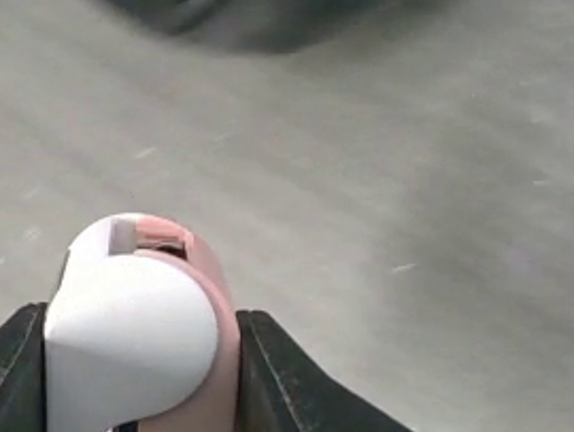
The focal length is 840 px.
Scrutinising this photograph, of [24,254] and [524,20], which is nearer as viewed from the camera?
[524,20]

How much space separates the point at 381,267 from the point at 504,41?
0.259ft

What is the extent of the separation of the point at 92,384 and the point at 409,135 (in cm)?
17.8

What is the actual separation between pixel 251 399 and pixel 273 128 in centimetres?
18.9

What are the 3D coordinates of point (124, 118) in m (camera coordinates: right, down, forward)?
(-0.063, -0.038, 0.321)

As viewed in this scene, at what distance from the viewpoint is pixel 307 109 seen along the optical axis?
29.2 centimetres

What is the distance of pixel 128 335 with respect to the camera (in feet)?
0.394

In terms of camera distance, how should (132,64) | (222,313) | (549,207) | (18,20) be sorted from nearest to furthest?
(222,313)
(549,207)
(132,64)
(18,20)

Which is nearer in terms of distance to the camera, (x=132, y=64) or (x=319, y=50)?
(x=319, y=50)

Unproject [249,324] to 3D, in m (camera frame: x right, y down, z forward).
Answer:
(-0.006, 0.017, 0.134)

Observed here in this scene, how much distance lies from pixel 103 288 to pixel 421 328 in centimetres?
17.0

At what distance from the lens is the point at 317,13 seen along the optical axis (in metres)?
0.231

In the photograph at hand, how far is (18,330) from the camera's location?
0.404 ft

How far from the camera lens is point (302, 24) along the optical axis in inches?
9.15

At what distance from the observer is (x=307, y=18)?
0.231m

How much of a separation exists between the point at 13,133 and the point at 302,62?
0.131 metres

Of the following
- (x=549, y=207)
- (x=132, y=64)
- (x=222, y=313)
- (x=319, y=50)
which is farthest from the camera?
(x=132, y=64)

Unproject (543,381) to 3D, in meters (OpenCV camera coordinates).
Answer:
(0.074, 0.049, 0.258)

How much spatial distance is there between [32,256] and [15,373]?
0.241 metres

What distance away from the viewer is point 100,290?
0.119 metres

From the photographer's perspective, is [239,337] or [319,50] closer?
[239,337]

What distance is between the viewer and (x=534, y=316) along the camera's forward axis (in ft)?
0.854

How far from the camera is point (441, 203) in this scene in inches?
10.73
